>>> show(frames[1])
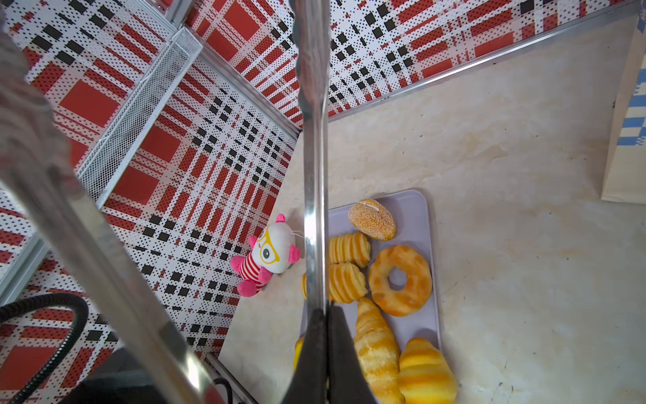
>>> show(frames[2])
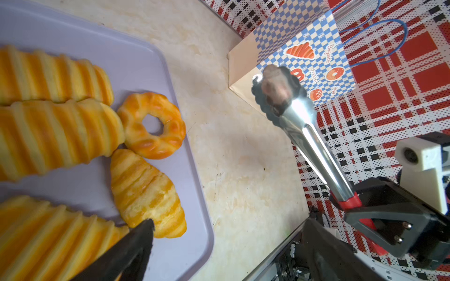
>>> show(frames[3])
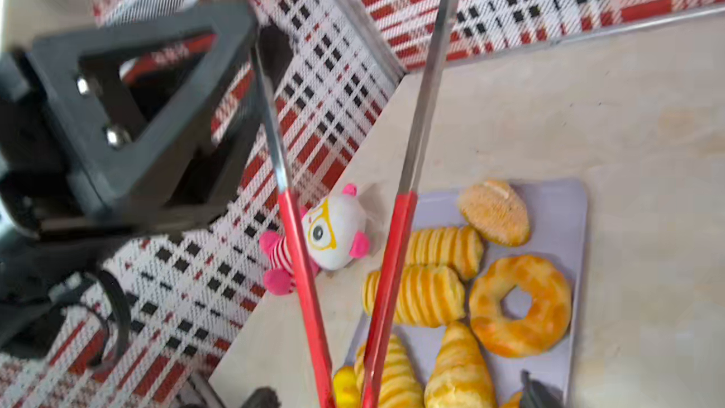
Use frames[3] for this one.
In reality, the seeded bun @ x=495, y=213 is 0.06m wide.
